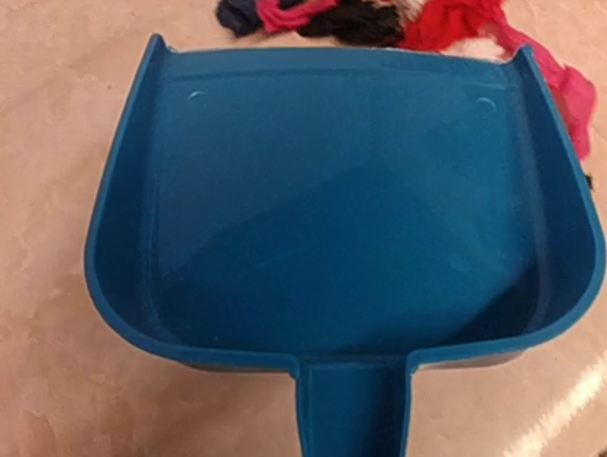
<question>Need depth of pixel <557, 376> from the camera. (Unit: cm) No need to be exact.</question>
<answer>18</answer>
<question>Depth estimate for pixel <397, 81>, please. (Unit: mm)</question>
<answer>148</answer>
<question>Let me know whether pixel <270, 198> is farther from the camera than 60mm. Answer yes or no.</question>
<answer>Yes.</answer>
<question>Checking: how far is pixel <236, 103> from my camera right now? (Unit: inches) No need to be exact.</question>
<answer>6</answer>
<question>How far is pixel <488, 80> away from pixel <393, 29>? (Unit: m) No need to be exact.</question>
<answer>0.10</answer>
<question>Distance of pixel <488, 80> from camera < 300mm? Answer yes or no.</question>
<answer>Yes.</answer>
